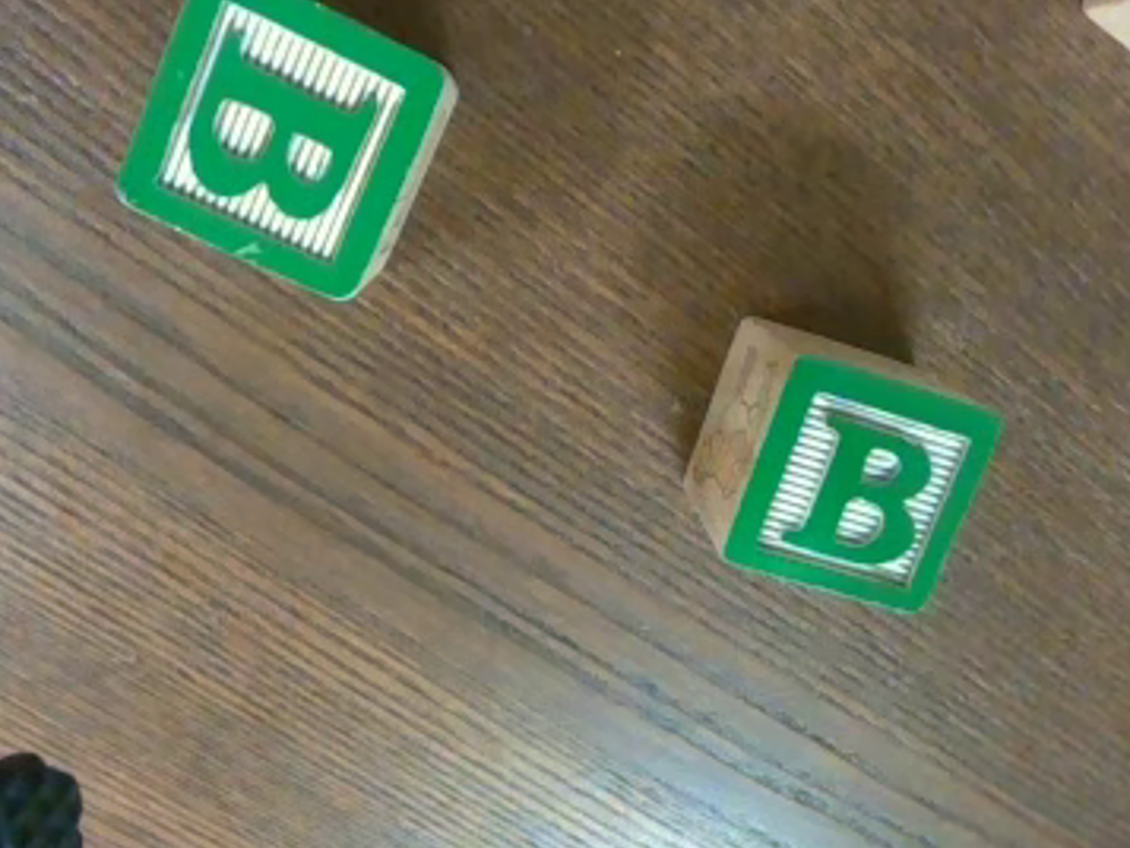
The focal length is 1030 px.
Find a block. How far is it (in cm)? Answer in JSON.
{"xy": [299, 109], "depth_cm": 11.8}
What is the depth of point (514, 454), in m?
0.16
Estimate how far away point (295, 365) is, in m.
0.16
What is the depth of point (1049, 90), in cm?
15.2
